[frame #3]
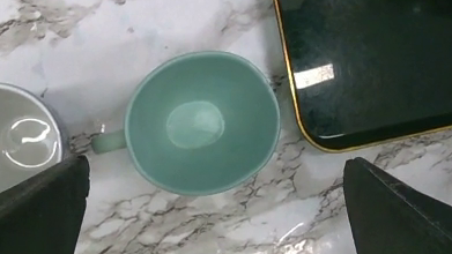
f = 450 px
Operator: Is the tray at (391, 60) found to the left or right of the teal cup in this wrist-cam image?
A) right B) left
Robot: A
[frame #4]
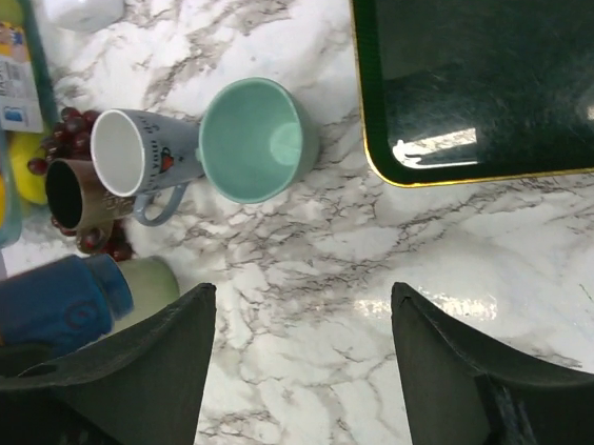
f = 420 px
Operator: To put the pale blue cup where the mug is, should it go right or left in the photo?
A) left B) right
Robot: A
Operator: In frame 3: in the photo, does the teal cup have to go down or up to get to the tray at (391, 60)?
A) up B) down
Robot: A
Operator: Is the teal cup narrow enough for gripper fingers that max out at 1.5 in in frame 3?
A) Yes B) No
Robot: B
